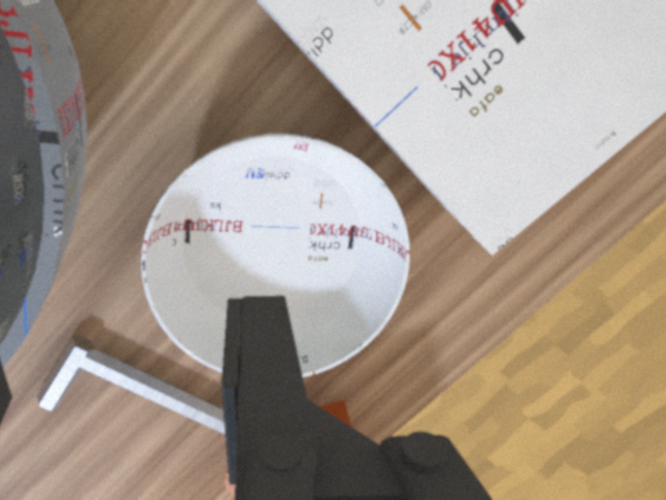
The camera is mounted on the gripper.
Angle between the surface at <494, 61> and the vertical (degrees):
90
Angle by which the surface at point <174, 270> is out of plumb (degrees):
41
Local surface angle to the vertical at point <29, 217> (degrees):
18
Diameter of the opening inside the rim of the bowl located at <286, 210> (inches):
3.2
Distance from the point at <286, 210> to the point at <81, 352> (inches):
3.5
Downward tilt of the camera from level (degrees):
65
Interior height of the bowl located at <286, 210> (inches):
0.8
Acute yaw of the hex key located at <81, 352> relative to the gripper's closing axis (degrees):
34
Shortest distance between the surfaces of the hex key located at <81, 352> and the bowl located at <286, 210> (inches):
1.2
